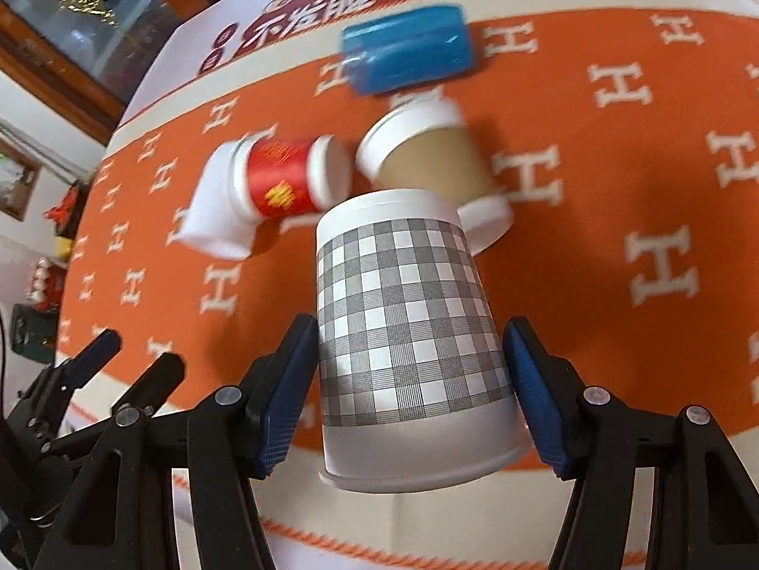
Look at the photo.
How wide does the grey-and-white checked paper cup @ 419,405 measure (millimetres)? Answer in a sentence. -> The physical width of the grey-and-white checked paper cup @ 419,405 comes out to 53 millimetres.
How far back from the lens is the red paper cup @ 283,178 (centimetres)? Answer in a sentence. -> The red paper cup @ 283,178 lies at roughly 24.2 centimetres from the camera.
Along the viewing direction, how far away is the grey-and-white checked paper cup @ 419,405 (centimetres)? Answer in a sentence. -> Measured from the camera, the grey-and-white checked paper cup @ 419,405 is 8.3 centimetres away.
